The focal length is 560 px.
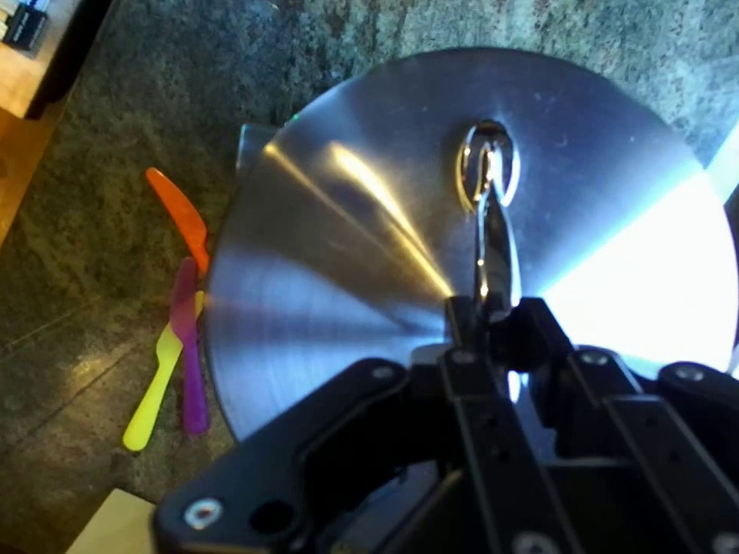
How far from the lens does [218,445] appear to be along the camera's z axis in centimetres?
56.1

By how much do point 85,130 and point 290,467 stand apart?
1.632ft

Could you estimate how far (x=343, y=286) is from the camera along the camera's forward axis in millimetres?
179

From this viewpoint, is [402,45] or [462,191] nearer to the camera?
[462,191]

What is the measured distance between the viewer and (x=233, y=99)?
0.496m

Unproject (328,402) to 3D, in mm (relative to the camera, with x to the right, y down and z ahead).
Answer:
(-8, 24, 111)

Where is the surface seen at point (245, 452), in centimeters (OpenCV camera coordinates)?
(-2.1, 3.0, 9.7)

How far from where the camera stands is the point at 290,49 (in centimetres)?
48.8

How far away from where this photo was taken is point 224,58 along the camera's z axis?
0.489 metres

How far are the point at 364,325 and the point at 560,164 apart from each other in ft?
0.261

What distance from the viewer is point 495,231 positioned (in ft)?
0.528

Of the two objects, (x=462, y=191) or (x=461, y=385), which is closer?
(x=461, y=385)

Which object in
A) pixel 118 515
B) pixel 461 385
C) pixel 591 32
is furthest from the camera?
pixel 118 515

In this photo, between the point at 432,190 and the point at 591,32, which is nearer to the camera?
the point at 432,190

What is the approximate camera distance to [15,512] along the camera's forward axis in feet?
1.892

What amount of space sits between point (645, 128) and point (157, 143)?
43.3 centimetres

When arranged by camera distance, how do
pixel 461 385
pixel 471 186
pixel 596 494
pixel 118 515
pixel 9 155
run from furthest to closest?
pixel 9 155
pixel 118 515
pixel 471 186
pixel 461 385
pixel 596 494

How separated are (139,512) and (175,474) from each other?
45 mm

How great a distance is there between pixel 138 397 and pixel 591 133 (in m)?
0.503

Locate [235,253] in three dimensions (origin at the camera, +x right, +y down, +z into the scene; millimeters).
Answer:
(-43, -8, 182)

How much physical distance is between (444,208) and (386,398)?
78 millimetres

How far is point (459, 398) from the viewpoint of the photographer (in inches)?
4.10

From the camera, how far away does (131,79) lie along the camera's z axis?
19.41 inches
